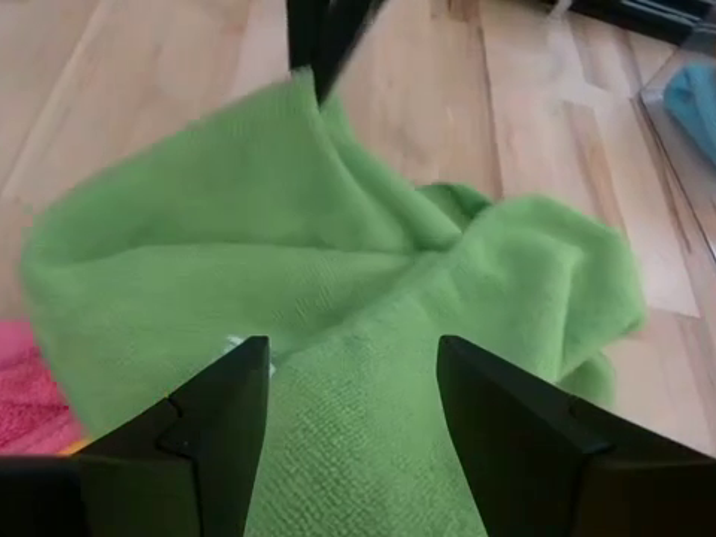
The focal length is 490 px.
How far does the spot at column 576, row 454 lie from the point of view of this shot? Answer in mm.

63 mm

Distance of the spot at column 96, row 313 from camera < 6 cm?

no

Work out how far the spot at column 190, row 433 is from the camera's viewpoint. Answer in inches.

2.4 in

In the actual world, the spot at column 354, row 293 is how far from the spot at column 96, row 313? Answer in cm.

9.2 cm

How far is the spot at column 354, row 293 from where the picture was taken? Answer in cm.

19.0 cm

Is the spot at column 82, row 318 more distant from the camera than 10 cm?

yes

